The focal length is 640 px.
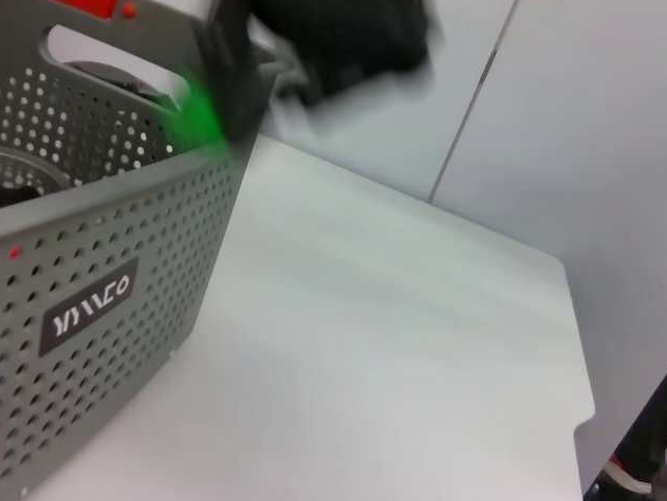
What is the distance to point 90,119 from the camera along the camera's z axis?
432mm

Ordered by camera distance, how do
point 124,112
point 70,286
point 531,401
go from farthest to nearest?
point 531,401
point 124,112
point 70,286

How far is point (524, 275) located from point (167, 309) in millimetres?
516

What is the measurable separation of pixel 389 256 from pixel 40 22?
38.1 cm

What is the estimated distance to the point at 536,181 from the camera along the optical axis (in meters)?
0.815

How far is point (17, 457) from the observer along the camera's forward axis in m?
0.252

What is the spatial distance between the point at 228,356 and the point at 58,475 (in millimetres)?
141

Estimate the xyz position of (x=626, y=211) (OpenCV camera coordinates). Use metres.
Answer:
(0.356, -0.047, 0.795)

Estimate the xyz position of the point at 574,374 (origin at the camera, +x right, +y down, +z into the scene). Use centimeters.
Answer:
(21.1, 10.9, 57.1)

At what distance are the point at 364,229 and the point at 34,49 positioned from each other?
38.1cm

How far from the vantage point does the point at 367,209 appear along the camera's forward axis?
772 mm

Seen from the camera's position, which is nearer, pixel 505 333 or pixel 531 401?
pixel 531 401

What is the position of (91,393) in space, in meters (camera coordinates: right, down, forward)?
(-0.108, 0.064, 0.290)

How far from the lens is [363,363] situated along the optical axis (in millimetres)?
471

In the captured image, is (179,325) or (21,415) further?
(179,325)

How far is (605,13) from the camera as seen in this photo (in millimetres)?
727

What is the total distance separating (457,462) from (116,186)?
11.17 inches

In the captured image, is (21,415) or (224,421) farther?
(224,421)

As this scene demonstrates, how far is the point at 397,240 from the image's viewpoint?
0.715 metres

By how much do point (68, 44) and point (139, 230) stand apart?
0.451 m

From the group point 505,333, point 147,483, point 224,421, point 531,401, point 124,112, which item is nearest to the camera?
point 147,483

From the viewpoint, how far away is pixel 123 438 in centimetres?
33.4

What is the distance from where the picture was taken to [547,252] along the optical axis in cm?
84.2
